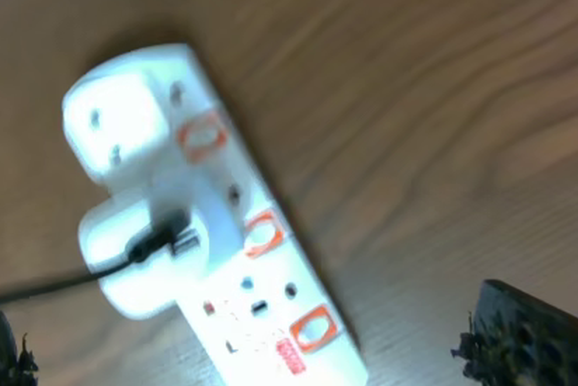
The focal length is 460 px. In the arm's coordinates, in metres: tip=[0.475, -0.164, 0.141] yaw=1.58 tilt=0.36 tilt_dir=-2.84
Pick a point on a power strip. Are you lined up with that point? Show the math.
Power strip: at (152, 134)
Spot straight below the gripper: (256, 220)
Error right in the picture ≈ -0.048 m
Error up in the picture ≈ 0.041 m
Picture right, in the arm's axes = (cos(yaw), sin(yaw)) = (cos(1.58), sin(1.58)) = (-0.009, 1.000)
Picture up, in the arm's axes = (-sin(yaw), cos(yaw)) = (-1.000, -0.009)
Move = error right × picture right + error up × picture up = -0.048 × (-0.009, 1.000) + 0.041 × (-1.000, -0.009) = (-0.041, -0.048) m
Goal = tip + move = (0.475, -0.164) + (-0.041, -0.048) = (0.434, -0.212) m
Length of the move = √((-0.041)² + (-0.048)²) = 0.063 m
Lined up (within 0.02 m)? 0.063 ≥ 0.02, so no
